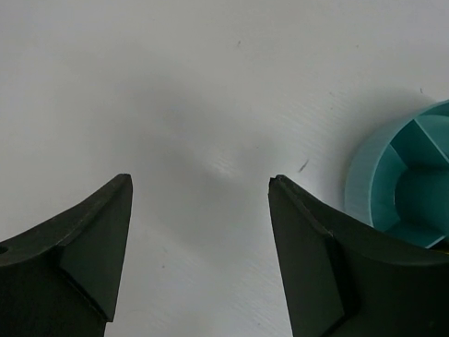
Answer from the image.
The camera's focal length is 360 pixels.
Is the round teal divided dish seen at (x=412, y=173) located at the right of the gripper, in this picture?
Yes.
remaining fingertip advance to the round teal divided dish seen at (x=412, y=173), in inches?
3.0 inches.
